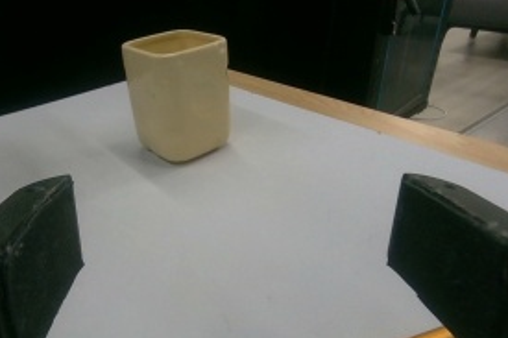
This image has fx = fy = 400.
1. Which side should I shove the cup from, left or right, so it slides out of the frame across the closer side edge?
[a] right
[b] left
a
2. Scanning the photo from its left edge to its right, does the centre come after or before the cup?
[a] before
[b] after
b
